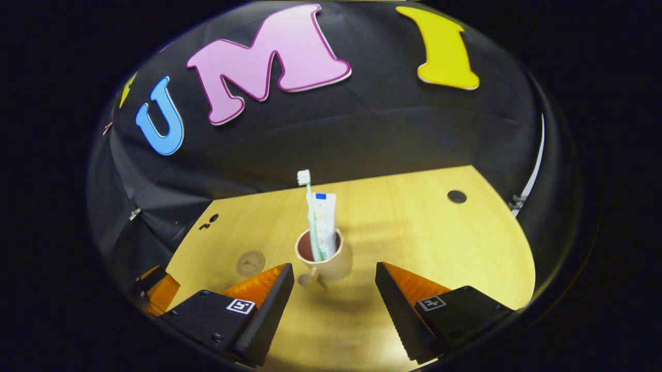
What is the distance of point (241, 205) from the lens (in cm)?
60.7

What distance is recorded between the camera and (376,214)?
406mm

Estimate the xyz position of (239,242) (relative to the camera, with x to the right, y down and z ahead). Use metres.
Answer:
(-0.285, 0.180, 0.430)

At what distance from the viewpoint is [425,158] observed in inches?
16.93

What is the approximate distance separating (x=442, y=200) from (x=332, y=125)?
358 millimetres

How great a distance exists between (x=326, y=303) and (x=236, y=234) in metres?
0.384

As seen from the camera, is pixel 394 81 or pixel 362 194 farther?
pixel 362 194

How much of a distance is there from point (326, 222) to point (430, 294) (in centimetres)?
19.4

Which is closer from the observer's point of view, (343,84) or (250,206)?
(343,84)

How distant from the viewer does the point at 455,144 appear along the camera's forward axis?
14.33 inches

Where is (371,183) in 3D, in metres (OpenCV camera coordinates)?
(0.126, -0.027, 0.519)

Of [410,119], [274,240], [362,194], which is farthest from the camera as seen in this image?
[362,194]

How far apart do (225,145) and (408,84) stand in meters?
0.516

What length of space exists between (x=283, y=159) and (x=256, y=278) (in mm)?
411

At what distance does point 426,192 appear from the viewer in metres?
0.412

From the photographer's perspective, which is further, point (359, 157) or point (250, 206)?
point (250, 206)

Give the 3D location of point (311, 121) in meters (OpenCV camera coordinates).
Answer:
(-0.048, -0.186, 0.359)

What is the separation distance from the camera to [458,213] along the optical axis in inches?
12.54

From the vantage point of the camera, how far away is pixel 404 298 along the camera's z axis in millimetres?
75

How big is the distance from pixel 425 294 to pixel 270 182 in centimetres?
56.7

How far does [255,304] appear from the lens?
6.7 cm

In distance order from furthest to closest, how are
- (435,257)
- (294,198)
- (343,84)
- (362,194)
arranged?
(294,198), (362,194), (343,84), (435,257)

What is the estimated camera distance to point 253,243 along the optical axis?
0.417 m
